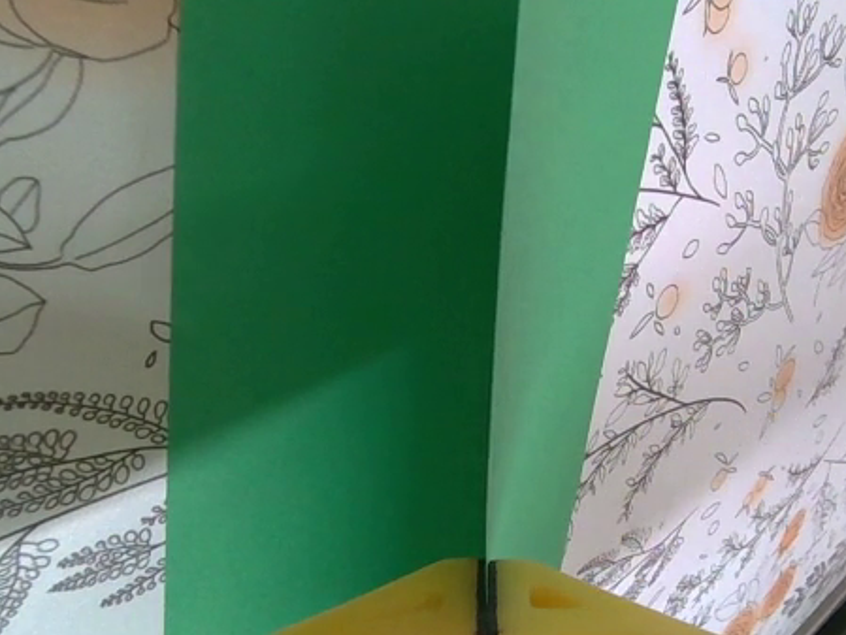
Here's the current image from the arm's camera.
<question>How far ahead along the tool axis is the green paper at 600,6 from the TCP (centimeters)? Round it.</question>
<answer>roughly 6 cm</answer>
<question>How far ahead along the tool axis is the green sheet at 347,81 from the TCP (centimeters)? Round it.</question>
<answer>roughly 3 cm</answer>
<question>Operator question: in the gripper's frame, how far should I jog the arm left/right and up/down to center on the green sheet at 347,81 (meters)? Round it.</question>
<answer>0.02 m left; 0.06 m up</answer>
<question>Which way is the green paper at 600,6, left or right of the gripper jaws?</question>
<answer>right</answer>
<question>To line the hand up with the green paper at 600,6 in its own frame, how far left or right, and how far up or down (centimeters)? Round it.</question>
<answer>2 cm right; 7 cm up</answer>
